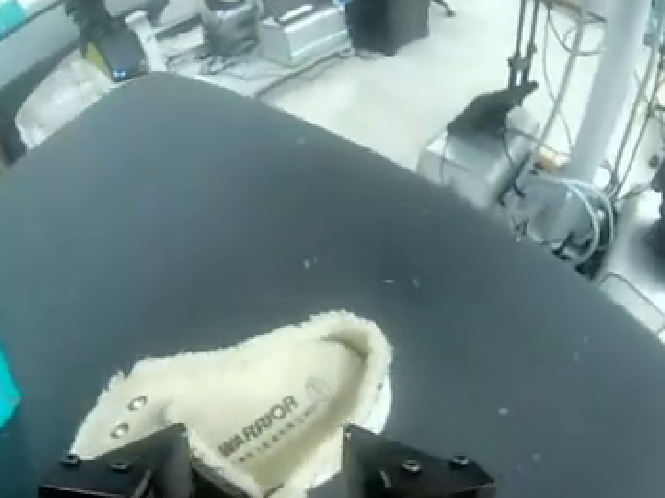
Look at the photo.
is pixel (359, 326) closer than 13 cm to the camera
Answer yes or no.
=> No
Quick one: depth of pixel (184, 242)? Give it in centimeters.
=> 32.4 cm
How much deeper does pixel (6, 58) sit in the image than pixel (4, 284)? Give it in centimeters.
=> 69.5 cm
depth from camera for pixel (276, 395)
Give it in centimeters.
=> 21.3 cm
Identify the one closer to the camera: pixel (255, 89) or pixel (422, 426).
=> Pixel (422, 426)
